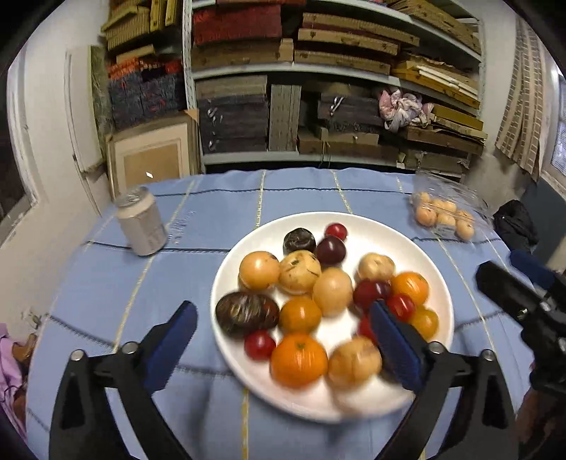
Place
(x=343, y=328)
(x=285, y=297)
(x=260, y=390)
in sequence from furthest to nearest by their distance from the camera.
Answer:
(x=285, y=297), (x=343, y=328), (x=260, y=390)

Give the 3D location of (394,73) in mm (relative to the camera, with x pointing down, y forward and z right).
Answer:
(-969, 853, 637)

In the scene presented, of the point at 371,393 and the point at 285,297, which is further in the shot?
the point at 285,297

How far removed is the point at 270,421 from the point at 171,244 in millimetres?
276

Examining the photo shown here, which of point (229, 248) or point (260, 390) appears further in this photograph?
point (229, 248)

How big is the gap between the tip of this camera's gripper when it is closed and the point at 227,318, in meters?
0.06

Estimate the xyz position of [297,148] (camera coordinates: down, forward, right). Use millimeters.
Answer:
(-535, 1180, 78)

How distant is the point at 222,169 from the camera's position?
1230 millimetres

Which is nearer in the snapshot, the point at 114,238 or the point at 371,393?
the point at 371,393

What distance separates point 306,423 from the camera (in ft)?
0.45

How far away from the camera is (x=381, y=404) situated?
0.396 ft

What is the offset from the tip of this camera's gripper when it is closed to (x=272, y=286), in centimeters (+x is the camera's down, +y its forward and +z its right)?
(1.0, 8.4, -1.2)

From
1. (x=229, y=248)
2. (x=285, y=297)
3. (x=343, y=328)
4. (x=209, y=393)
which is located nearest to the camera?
(x=209, y=393)

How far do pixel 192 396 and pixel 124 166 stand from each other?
1349 millimetres

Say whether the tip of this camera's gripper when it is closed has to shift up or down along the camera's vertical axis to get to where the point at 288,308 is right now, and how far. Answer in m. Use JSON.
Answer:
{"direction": "down", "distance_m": 0.024}

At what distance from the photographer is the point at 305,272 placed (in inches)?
8.33

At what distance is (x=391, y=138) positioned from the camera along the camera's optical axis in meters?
1.11

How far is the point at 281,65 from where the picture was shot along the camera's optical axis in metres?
0.84

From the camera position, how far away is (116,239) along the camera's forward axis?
0.30m

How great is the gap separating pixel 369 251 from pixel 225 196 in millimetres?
278

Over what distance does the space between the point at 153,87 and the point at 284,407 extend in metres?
1.49

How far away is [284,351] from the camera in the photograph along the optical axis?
0.15m

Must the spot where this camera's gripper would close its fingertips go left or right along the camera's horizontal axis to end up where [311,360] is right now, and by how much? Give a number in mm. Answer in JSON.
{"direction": "right", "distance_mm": 21}

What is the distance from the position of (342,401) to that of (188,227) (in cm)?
32.4

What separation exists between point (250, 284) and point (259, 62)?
112.5cm

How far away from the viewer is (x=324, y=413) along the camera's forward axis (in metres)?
0.12

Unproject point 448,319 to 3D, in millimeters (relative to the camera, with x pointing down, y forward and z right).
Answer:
(81, 168, 171)
